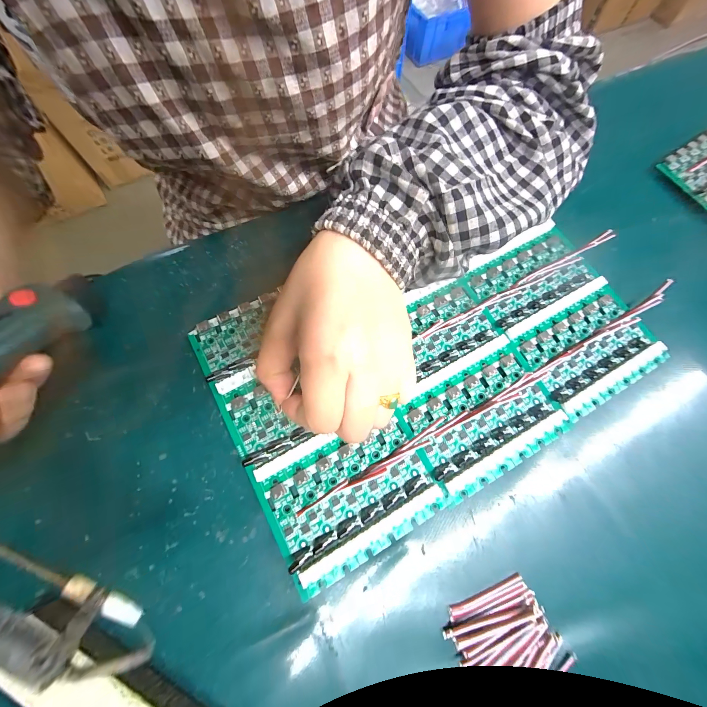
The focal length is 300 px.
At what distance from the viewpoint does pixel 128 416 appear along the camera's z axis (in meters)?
0.205

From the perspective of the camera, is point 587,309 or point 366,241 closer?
point 366,241

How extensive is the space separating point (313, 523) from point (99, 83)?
0.268 meters

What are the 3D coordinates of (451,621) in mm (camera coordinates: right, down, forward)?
(56, 154, 175)

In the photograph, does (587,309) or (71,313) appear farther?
(587,309)

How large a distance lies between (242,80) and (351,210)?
0.093m

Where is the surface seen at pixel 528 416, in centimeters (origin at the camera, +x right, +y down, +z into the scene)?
(12.0, 4.4, 20.9)

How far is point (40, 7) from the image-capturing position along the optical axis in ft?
0.441

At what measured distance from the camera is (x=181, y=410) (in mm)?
208

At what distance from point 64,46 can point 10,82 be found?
17.5cm

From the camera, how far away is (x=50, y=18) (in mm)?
137

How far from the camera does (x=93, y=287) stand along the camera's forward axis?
0.224 meters

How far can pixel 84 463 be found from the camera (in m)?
0.193

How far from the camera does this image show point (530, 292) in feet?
0.792

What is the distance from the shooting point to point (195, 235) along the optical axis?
330 mm

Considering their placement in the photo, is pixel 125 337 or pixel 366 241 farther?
pixel 125 337

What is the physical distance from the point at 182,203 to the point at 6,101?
0.128 meters

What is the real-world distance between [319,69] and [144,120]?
0.345ft

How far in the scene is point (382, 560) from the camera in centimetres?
18.3

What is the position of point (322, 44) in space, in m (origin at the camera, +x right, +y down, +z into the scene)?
(-0.017, -0.167, 0.164)

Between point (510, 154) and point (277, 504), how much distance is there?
0.908ft
